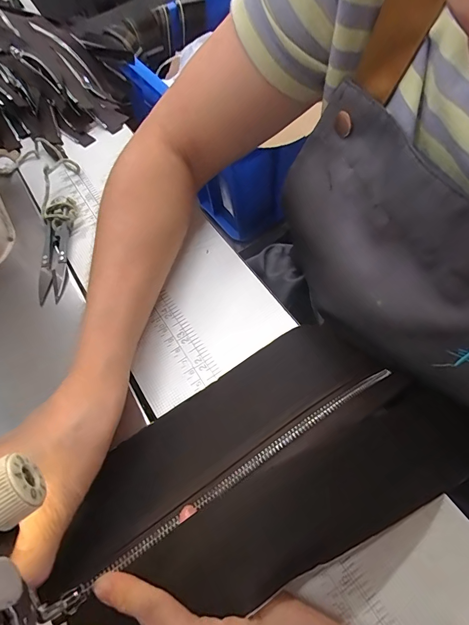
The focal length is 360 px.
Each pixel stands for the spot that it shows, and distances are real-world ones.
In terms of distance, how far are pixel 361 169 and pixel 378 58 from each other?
0.185ft

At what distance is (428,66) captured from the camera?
0.187 m

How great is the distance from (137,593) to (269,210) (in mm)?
543

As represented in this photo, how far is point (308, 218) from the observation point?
0.888ft

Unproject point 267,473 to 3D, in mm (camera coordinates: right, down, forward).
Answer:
(19, 91, 203)

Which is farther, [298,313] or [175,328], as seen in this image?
[298,313]

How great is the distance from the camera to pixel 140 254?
0.243 metres

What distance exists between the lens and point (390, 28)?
0.189m

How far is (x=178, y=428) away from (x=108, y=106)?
1.204 ft

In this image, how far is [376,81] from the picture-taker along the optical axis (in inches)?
8.03

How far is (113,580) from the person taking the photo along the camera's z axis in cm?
19.3

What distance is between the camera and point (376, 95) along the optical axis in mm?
207

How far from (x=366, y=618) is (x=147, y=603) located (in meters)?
0.112

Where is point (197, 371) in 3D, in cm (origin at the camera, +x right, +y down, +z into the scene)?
(-2.6, 4.2, 25.5)

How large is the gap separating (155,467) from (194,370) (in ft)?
0.220

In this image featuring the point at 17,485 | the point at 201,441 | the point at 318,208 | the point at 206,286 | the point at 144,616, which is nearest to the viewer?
the point at 17,485

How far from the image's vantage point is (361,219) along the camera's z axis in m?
0.225

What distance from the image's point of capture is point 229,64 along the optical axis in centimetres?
24.9

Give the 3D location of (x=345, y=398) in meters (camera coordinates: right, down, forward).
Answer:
(0.071, 0.055, 0.230)

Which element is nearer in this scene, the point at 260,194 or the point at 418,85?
the point at 418,85

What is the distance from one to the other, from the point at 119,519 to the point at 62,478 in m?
0.052

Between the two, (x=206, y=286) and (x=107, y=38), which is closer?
(x=206, y=286)

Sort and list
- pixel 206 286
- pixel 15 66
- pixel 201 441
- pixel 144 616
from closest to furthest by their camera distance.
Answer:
1. pixel 144 616
2. pixel 201 441
3. pixel 206 286
4. pixel 15 66
